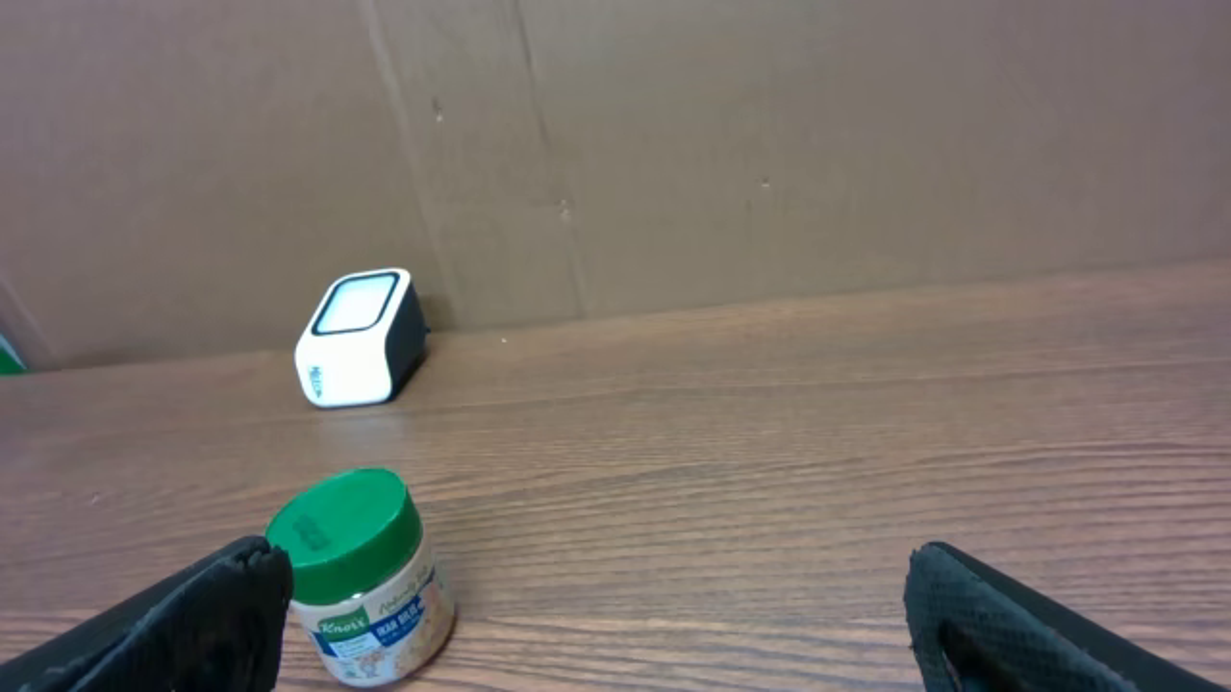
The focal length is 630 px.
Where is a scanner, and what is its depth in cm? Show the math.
Pixel: (360, 341)
Edges: (294, 349), (428, 329)
Span in the image = √((428 − 294)² + (349 − 329)²) = 135 px
Physical span ≈ 12.7 cm
Distance from the camera = focal length × physical span ÷ span in the image = 630 × 12.7 ÷ 135 = 59.3 cm
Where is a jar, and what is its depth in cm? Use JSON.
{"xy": [360, 579], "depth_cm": 26.8}
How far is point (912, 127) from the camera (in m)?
0.53
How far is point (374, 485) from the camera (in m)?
0.30
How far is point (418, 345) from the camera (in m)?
0.63
